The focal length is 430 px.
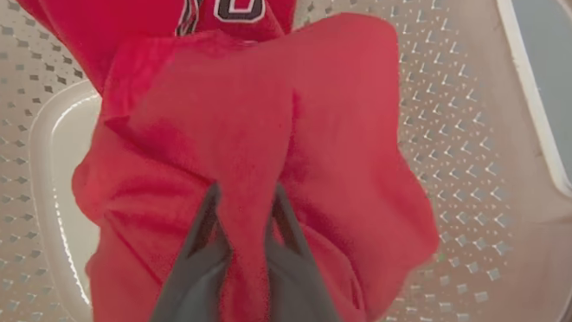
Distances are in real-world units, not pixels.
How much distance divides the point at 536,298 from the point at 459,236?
0.061 metres

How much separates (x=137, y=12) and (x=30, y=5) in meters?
0.045

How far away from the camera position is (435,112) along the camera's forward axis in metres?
0.249

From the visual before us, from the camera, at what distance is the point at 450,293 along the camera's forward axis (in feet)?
0.740

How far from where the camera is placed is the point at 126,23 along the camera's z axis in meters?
0.189

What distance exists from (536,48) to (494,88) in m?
0.180

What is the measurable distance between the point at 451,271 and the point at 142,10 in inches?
8.07

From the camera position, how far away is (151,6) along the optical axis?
0.616 ft

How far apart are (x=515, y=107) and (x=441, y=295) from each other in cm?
10.2

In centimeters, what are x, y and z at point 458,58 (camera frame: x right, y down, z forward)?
(8.6, -5.2, 22.2)

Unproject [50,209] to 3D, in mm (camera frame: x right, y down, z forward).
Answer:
(-169, 35, 294)

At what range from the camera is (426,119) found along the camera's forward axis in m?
0.258

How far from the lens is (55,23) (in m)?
0.181

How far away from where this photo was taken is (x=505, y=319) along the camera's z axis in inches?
7.38

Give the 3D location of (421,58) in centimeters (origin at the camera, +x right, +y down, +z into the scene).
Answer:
(7.5, -5.7, 24.5)

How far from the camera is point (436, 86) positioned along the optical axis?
0.798 ft

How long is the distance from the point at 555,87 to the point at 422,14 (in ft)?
0.595

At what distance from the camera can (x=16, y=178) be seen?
0.274m
